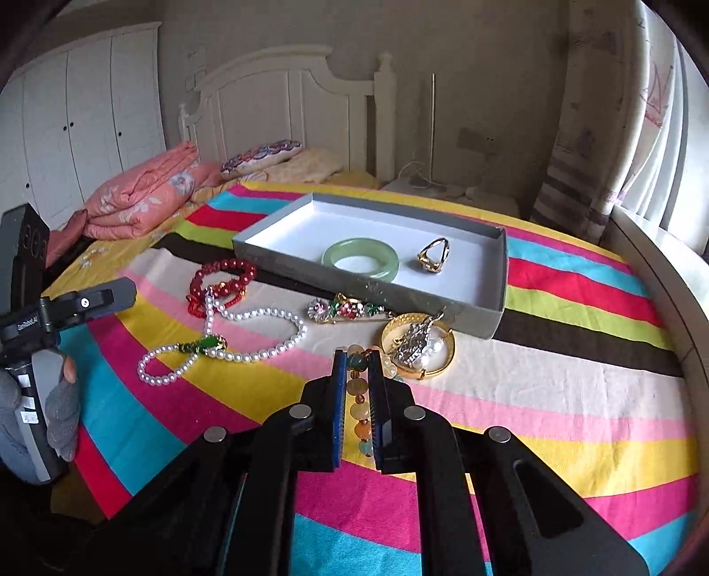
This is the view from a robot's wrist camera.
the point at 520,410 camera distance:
0.155 m
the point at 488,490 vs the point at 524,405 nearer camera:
the point at 488,490
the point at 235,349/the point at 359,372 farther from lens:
the point at 235,349
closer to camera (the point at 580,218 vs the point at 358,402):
the point at 358,402
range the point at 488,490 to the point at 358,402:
0.076 m
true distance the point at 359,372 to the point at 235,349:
0.131 m
